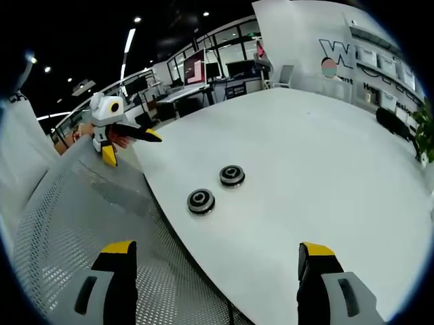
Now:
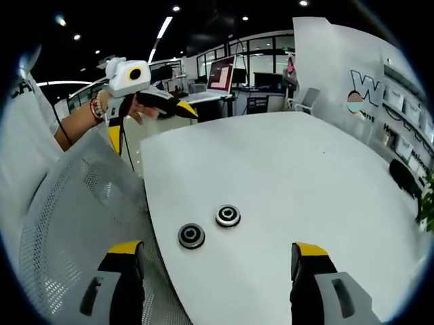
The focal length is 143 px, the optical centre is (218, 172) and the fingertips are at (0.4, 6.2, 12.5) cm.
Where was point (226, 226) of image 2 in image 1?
[232, 184]
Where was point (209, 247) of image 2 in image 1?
[220, 209]
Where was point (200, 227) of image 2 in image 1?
[207, 190]
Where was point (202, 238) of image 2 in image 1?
[211, 199]
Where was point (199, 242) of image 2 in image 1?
[209, 204]
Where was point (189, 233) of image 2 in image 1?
[198, 198]
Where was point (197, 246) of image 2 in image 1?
[208, 208]
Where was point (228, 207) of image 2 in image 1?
[231, 167]
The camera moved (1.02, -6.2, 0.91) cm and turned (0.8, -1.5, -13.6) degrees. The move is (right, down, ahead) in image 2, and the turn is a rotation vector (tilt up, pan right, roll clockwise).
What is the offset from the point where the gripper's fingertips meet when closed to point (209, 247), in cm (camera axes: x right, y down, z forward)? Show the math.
Match in image 1: (220, 209)
Lens distortion: too large to triangulate
Estimated depth ≈ 20.6 cm
Right of the camera ≈ -1.4 cm
Down from the camera ≈ 11.9 cm
Offset = (right, down, depth) - fingertips = (-1.4, 11.9, 20.6) - (0.4, 6.2, 12.5) = (-1.8, 5.7, 8.1) cm
Is that point where the fingertips would close? no
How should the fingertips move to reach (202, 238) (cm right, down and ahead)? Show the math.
Match in image 1: (211, 199)
Lens distortion: too large to triangulate
Estimated depth ≈ 20.3 cm
Right of the camera ≈ -2.5 cm
Down from the camera ≈ 10.0 cm
Offset = (right, down, depth) - fingertips = (-2.5, 10.0, 20.3) - (0.4, 6.2, 12.5) = (-2.9, 3.8, 7.8) cm
Is that point where the fingertips would close? no
